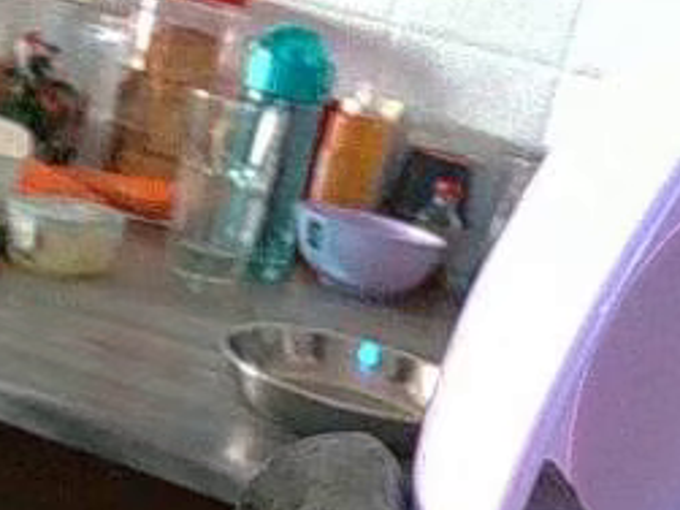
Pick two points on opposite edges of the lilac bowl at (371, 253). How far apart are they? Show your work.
Actual size ≈ 12.8 cm
Opposite edges: (298, 239), (436, 267)
Size in pixels = √((436 − 298)² + (267 − 239)²) = 141 px
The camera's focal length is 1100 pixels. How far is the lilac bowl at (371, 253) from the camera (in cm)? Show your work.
Depth = focal length × actual size ÷ size in pixels = 1100 × 12.8 ÷ 141 = 99.9 cm
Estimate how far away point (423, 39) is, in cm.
114.0
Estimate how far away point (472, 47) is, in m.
1.129
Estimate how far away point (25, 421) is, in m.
0.545
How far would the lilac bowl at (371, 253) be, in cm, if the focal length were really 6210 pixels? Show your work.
Depth = focal length × actual size ÷ size in pixels = 6210 × 12.8 ÷ 141 = 563.7 cm
